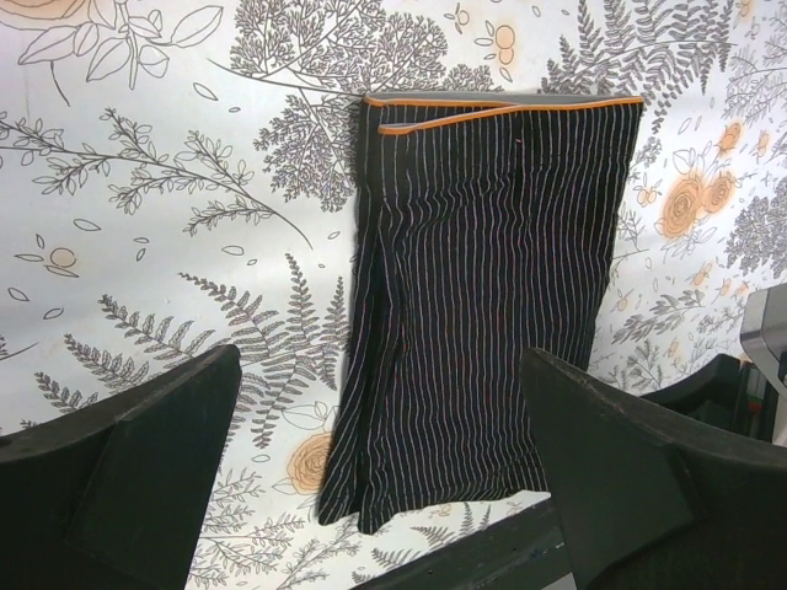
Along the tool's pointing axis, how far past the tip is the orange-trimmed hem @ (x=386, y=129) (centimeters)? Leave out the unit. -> 9.8
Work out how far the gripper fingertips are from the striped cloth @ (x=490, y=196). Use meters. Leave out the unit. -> 0.122
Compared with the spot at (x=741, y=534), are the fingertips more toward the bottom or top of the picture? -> top
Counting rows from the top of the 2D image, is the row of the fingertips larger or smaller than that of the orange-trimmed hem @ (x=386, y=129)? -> larger
